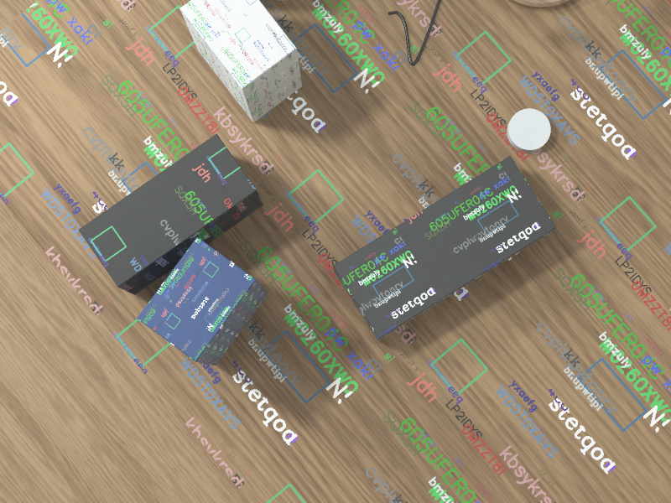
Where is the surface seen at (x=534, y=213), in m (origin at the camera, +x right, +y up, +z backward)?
(0.192, 0.037, -1.255)

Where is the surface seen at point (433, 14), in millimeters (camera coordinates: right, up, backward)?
(100, 242, -1329)

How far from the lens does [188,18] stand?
46.40 inches

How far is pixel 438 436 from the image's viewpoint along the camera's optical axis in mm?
1286

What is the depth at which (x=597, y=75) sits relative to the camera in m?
1.323

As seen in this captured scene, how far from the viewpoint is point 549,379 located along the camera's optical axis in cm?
129.1

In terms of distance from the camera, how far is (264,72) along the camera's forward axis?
1.174 meters

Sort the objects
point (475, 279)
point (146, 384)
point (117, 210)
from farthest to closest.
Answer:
point (146, 384), point (475, 279), point (117, 210)

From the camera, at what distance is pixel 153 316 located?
44.33 inches

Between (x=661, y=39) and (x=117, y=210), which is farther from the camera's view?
(x=661, y=39)

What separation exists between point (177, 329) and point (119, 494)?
850 millimetres

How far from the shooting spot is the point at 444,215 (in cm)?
125.6

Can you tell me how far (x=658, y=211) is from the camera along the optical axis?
1.308 m

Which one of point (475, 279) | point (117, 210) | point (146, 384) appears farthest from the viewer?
point (146, 384)

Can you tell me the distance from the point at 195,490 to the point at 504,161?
86.1 cm

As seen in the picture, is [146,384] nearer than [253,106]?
No

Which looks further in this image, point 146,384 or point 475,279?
point 146,384

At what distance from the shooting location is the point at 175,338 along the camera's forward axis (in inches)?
44.25

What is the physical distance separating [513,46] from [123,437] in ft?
2.970

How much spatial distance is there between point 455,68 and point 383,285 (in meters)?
0.245

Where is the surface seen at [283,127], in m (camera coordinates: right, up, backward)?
(-0.052, 0.126, -1.320)

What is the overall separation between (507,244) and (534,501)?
256 millimetres

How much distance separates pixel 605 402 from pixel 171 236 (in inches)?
18.04
